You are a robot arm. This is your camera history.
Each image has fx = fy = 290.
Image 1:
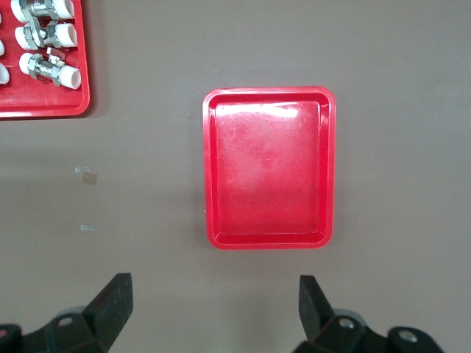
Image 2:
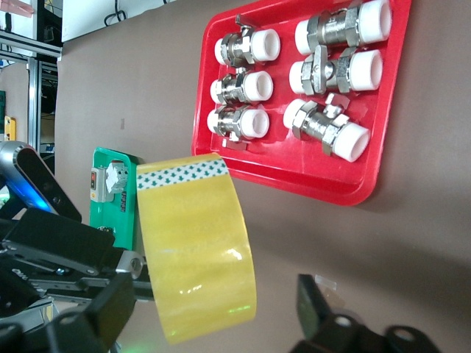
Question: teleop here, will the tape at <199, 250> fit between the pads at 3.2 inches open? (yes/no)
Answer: Yes.

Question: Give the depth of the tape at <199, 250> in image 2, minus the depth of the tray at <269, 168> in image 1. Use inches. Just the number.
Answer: -18.2

